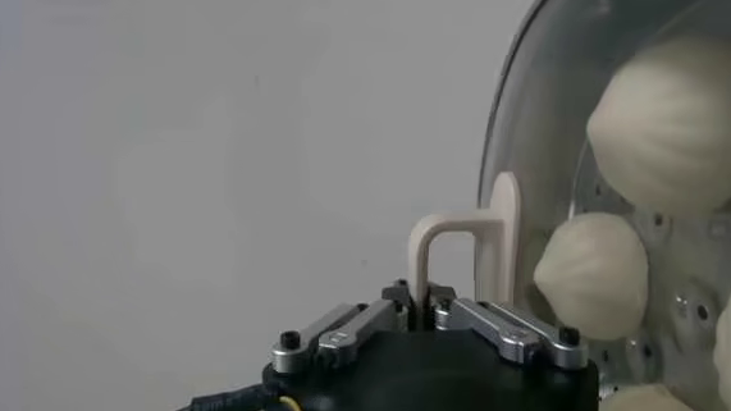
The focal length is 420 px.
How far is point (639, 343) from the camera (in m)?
0.24
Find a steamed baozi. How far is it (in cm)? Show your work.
Location: (590, 269)
Edges: (590, 214), (590, 337)
Apparent size = 337 − 214 = 123 px
True size ≈ 7.1 cm
Depth = focal length × true size / apparent size = 420 × 7.1 / 123 = 24.2 cm
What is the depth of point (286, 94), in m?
0.51
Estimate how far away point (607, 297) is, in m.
0.23
